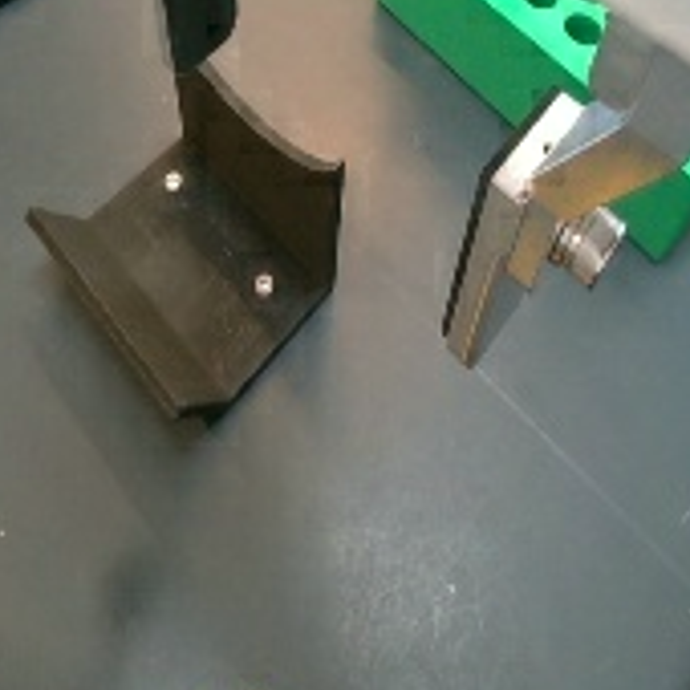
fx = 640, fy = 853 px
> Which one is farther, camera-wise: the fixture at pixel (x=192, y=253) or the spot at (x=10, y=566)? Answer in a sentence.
Of the fixture at pixel (x=192, y=253) and the spot at (x=10, y=566), the camera is farther from the fixture at pixel (x=192, y=253).
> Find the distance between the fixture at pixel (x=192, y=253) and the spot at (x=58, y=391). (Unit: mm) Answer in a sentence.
The vector from the fixture at pixel (x=192, y=253) to the spot at (x=58, y=391) has a length of 87 mm.
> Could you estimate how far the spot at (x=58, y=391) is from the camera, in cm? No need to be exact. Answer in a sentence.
The camera sees the spot at (x=58, y=391) at a depth of 31 cm.
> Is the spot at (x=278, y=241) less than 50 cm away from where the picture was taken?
yep
